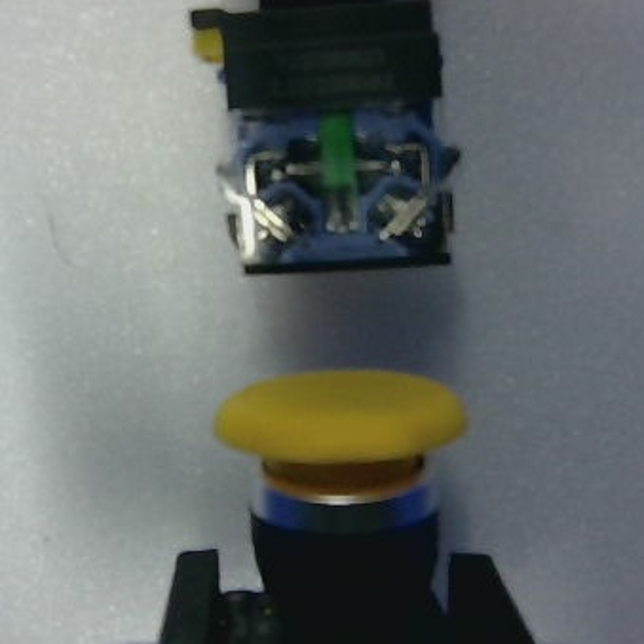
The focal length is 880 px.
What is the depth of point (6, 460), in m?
0.17
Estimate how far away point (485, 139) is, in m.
0.16
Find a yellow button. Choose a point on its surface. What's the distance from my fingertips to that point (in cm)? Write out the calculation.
Where the fingertips would meet: pixel (347, 602), depth ≈ 16.0 cm
Yellow button: pixel (318, 416), depth ≈ 13.4 cm
Forward = object depth - fingertip depth = 13.4 - 16.0 = -2.6 cm
Right of the fingertips ≈ -0.6 cm
Down from the fingertips ≈ -3.8 cm
Distance = sqrt(forward^2 + right^2 + down^2) = sqrt((-2.6)^2 + (-0.6)^2 + (-3.8)^2) = 4.6 cm
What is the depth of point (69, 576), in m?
0.17
